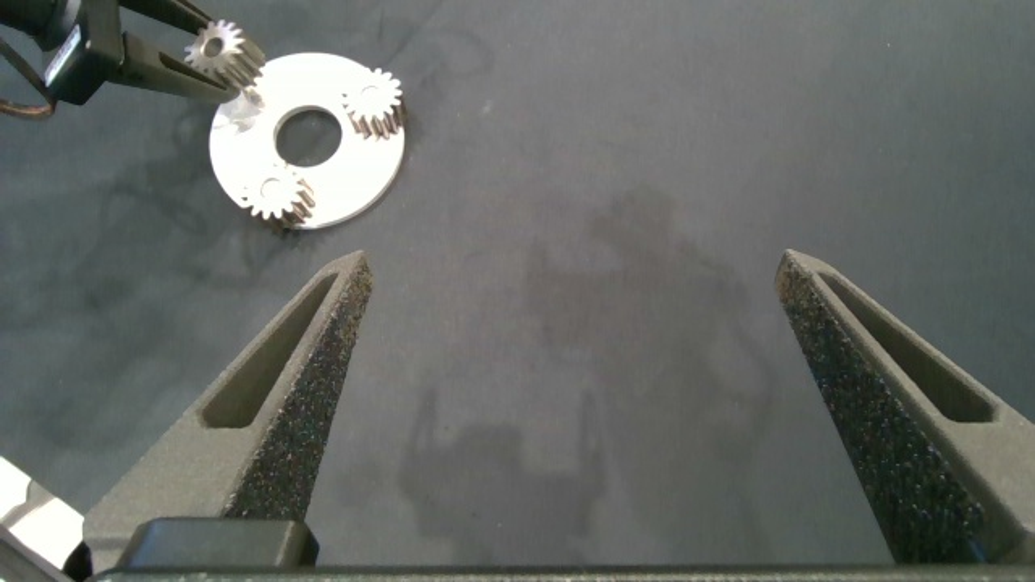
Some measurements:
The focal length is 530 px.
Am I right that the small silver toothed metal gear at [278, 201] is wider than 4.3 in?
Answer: no
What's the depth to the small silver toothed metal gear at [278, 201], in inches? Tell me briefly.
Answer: Looks like 14.4 in.
